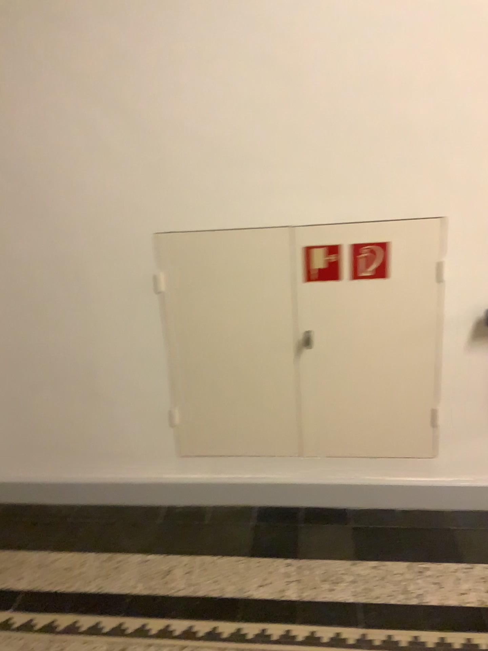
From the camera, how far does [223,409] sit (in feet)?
7.50

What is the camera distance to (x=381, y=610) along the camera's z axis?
181cm

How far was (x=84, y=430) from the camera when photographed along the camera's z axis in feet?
7.77

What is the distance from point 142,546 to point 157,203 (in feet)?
4.47

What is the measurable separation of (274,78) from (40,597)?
80.0 inches

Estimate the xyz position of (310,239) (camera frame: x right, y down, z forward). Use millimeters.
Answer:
(255, -301, 2066)

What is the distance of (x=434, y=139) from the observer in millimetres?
1931

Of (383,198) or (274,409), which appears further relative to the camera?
(274,409)

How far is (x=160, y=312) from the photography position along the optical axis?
219 centimetres

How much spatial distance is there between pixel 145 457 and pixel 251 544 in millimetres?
591

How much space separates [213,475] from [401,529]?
2.64 feet

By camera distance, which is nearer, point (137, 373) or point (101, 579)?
point (101, 579)

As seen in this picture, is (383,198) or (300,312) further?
(300,312)

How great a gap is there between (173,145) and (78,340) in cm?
88

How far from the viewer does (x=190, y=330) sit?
7.22ft

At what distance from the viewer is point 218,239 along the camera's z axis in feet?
6.86

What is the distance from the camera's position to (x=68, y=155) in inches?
80.4

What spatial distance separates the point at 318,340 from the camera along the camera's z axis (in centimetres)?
217

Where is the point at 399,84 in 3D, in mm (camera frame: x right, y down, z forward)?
(542, -814, 1888)

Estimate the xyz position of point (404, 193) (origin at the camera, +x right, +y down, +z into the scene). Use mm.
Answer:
(590, -458, 1990)

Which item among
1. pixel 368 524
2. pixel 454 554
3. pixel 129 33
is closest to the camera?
pixel 129 33

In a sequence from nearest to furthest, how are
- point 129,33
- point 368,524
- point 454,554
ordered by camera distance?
point 129,33 → point 454,554 → point 368,524

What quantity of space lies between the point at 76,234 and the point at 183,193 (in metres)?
0.45
